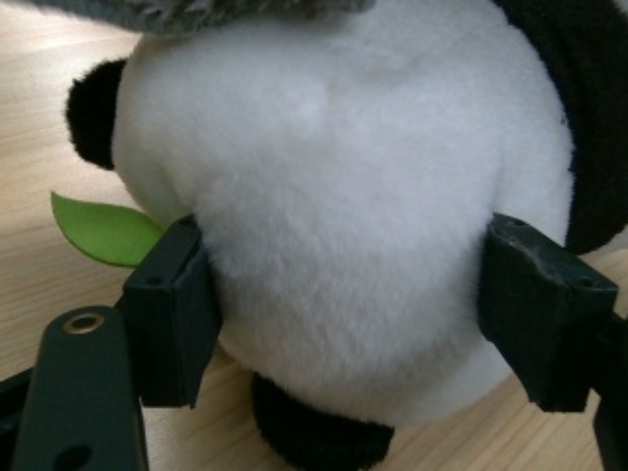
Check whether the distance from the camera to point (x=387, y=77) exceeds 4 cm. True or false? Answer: true
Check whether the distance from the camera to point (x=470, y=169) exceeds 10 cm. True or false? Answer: false
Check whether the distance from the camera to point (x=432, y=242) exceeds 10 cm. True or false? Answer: false
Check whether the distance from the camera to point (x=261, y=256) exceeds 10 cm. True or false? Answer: false
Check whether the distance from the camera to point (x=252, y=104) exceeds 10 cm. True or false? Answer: false
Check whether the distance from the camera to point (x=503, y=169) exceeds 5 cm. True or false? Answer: true
